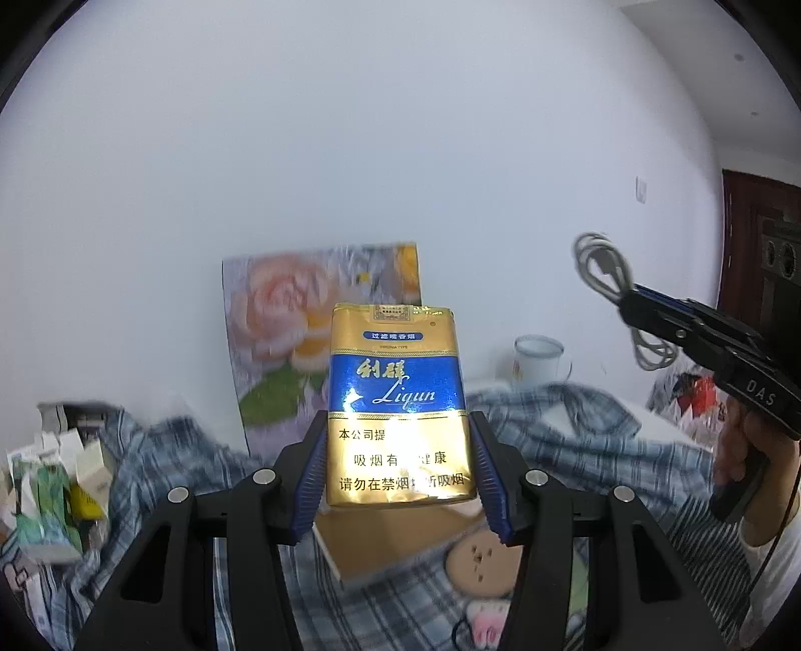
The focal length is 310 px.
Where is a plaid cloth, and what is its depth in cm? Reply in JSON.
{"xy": [576, 416], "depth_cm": 47.5}
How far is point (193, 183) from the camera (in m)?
0.33
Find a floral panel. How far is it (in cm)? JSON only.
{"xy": [301, 321], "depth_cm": 41.4}
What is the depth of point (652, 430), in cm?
40.4
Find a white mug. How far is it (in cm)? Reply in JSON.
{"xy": [538, 361], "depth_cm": 53.7}
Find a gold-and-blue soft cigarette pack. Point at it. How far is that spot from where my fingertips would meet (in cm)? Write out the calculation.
Where the fingertips would meet: at (400, 418), depth ≈ 13.1 cm
Gold-and-blue soft cigarette pack: at (398, 401), depth ≈ 11.3 cm
Ahead = object depth − fingertip depth = 11.3 − 13.1 = -1.8 cm
Right of the fingertips ≈ 0.0 cm
Down from the fingertips ≈ -1.1 cm
Distance = √(ahead² + right² + down²) = √((-1.8)² + 0.0² + (-1.1)²) = 2.1 cm
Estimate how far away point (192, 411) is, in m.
0.43
